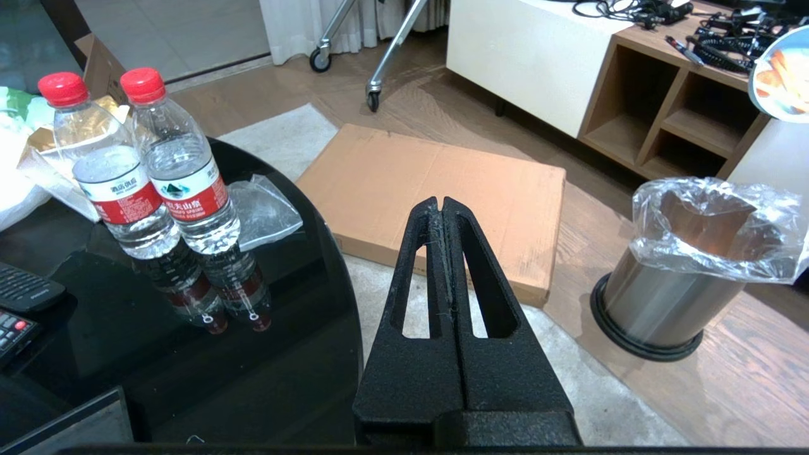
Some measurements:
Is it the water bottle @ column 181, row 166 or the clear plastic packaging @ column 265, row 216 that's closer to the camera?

The water bottle

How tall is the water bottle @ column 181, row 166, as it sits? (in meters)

0.210 metres

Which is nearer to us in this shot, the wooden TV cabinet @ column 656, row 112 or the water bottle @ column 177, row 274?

The water bottle

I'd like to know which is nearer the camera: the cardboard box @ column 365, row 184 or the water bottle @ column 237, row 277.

The water bottle

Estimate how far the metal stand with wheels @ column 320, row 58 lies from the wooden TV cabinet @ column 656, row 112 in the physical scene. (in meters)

1.360 metres

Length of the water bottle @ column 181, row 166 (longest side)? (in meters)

0.203 metres

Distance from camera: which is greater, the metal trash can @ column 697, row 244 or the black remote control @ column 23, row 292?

The metal trash can

